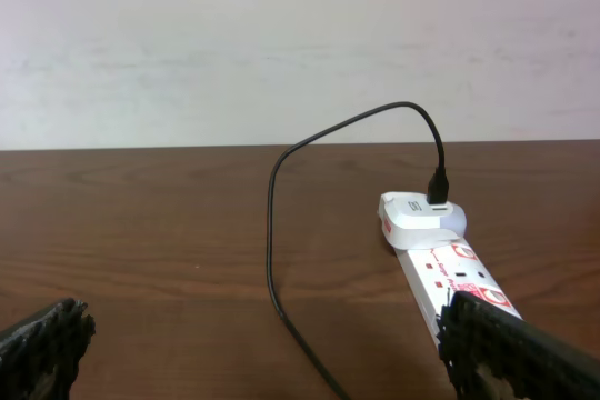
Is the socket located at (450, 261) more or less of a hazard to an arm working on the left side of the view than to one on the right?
Less.
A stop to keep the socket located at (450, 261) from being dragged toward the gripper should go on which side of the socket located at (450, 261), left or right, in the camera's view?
Left.
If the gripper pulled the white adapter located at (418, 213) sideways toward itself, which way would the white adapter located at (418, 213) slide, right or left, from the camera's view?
Left.
